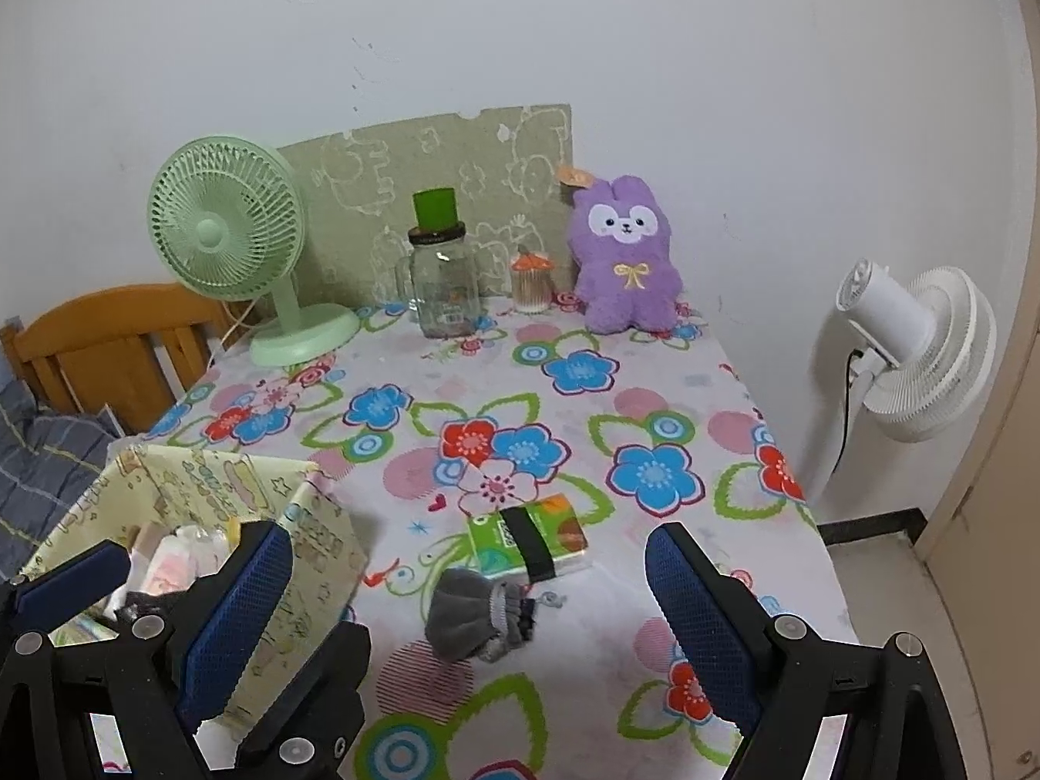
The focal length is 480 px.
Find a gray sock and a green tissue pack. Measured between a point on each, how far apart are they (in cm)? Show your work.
Gray sock: pixel (479, 613), depth ~ 24.3 cm
Green tissue pack: pixel (533, 536), depth ~ 29.7 cm
Offset in the image plane ~ 4.7 cm
Depth offset = 29.7 - 24.3 = 5.4 cm
Distance = sqrt(offset in the image plane**2 + depth offset**2) = sqrt(4.7**2 + 5.4**2) = 7.2 cm
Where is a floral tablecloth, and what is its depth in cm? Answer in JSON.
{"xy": [549, 409], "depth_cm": 45.2}
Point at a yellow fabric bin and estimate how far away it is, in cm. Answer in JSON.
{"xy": [308, 553], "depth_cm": 24.9}
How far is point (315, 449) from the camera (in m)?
0.446
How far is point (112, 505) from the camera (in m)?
0.287
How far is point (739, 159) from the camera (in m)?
0.545
